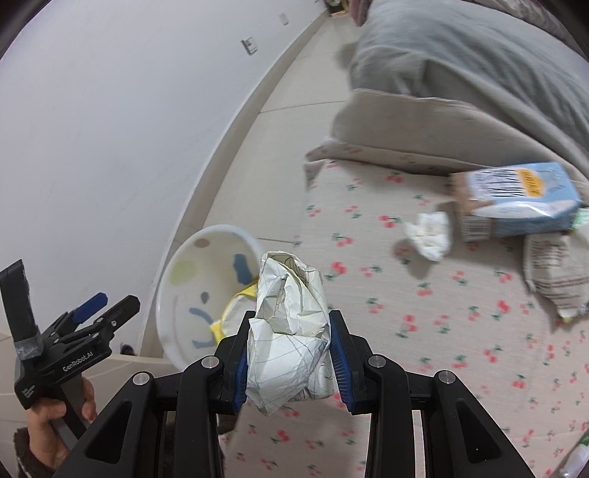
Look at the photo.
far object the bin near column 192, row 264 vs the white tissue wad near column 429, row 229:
bin
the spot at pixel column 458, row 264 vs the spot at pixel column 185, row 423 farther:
spot at pixel column 458, row 264
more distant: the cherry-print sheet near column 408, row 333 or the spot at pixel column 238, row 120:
spot at pixel column 238, row 120
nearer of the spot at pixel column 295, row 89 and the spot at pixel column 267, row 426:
spot at pixel column 267, row 426
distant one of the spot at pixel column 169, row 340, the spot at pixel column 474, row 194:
spot at pixel column 169, row 340
